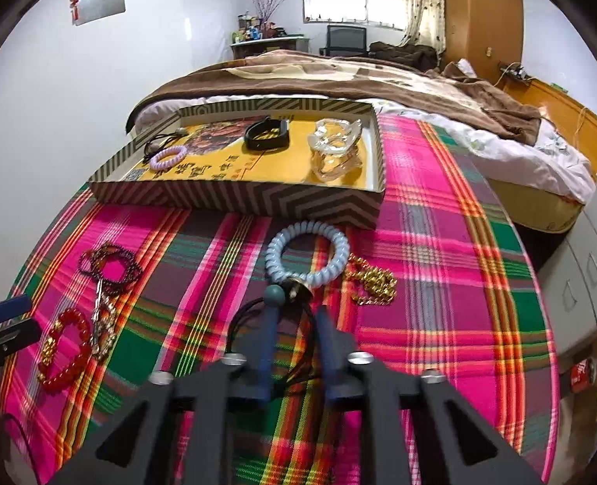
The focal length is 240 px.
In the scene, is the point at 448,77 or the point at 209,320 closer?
the point at 209,320

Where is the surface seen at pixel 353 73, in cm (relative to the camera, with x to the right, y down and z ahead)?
(27.3, -83.0, 94.0)

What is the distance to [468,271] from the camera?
0.14 metres

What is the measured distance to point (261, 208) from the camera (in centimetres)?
17.7

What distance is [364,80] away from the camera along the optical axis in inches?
29.83

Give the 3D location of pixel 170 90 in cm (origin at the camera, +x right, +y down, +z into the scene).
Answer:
(-45.8, -55.9, 65.1)

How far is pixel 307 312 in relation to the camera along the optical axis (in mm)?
130

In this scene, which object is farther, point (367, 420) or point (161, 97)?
point (161, 97)

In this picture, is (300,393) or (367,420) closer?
(367,420)

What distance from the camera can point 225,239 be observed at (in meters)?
0.17

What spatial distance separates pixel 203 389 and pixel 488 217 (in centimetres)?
25.7

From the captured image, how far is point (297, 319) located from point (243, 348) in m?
0.05

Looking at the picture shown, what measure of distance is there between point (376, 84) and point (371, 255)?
901mm

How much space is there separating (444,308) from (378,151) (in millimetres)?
147

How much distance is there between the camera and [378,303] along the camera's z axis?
13.2cm

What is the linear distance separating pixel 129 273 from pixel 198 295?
6.6 cm

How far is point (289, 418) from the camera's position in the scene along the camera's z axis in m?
0.09

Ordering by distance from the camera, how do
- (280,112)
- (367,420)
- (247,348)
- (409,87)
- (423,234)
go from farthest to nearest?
(409,87) > (280,112) > (423,234) > (247,348) > (367,420)

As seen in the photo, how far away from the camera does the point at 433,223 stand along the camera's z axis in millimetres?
177

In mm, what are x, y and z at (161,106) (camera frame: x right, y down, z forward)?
(-463, -473, 627)

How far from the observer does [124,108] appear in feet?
3.45

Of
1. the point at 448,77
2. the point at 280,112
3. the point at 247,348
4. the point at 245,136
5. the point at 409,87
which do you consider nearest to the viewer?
the point at 247,348

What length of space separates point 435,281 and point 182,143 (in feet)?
1.15
